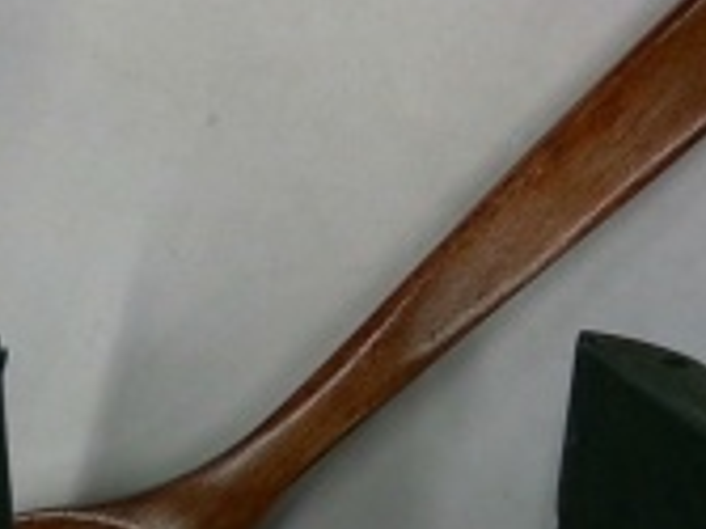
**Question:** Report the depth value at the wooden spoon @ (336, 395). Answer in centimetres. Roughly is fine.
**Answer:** 12

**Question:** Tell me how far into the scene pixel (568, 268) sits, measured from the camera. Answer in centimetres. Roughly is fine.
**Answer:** 13

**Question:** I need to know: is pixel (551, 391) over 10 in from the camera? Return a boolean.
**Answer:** false

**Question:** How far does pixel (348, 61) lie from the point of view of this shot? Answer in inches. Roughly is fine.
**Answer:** 5

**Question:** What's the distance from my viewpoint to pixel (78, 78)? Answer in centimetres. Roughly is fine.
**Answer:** 13

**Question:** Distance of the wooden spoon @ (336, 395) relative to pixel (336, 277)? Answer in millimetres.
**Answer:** 18

